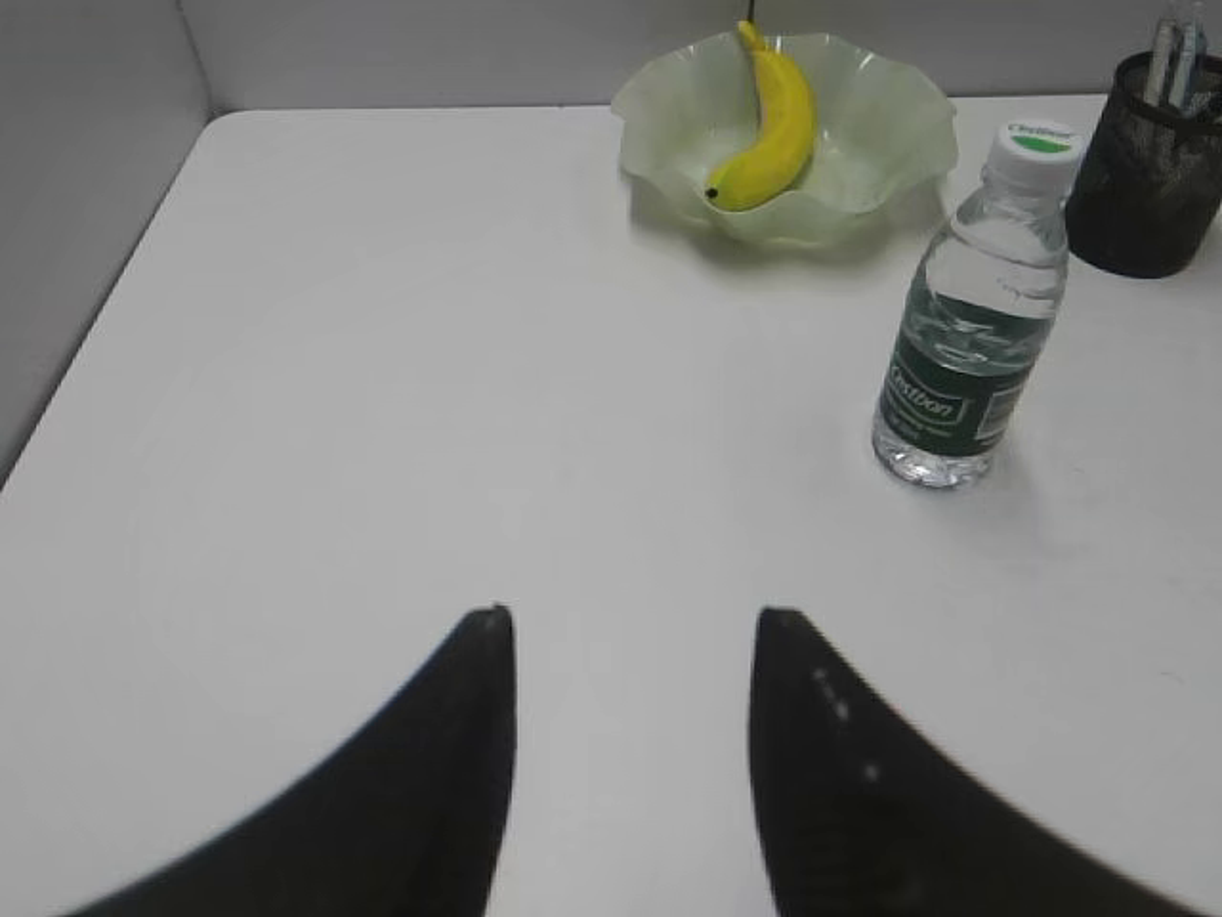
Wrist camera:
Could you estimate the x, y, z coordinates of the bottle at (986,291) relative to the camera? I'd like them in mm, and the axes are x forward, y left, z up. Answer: (358, -142, 50)
